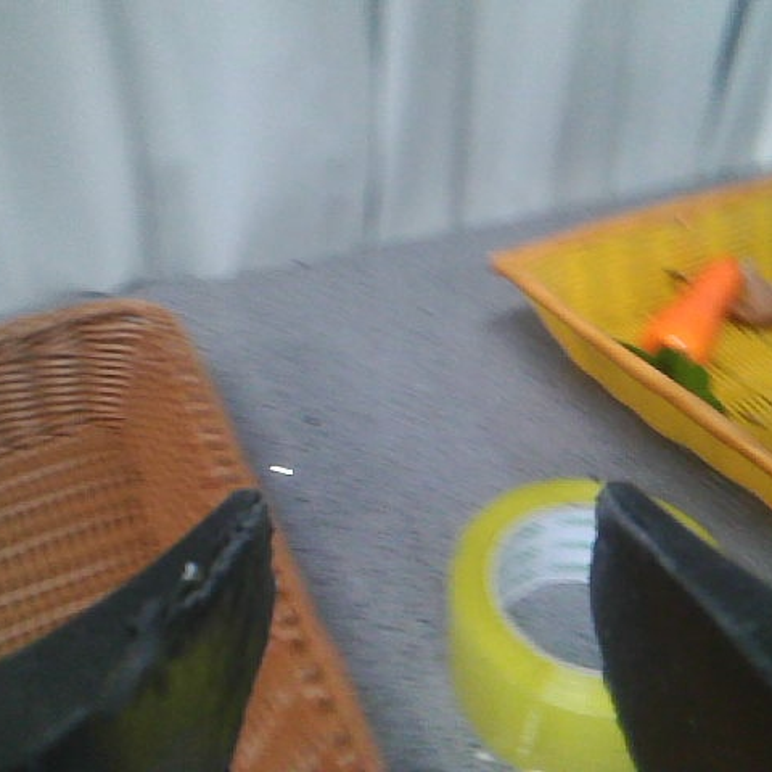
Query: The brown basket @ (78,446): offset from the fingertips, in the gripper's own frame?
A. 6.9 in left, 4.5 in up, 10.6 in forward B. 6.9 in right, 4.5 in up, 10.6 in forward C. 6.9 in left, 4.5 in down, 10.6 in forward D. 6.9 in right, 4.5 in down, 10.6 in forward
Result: C
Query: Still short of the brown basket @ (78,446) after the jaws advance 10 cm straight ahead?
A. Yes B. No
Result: A
